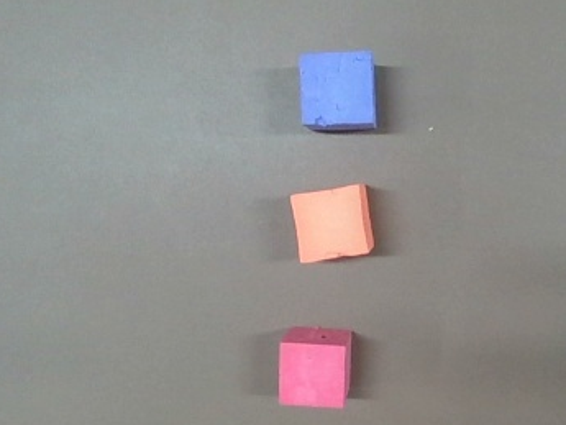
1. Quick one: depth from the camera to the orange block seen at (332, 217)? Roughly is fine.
Estimated at 55 cm.
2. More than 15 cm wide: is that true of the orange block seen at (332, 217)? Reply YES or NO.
NO
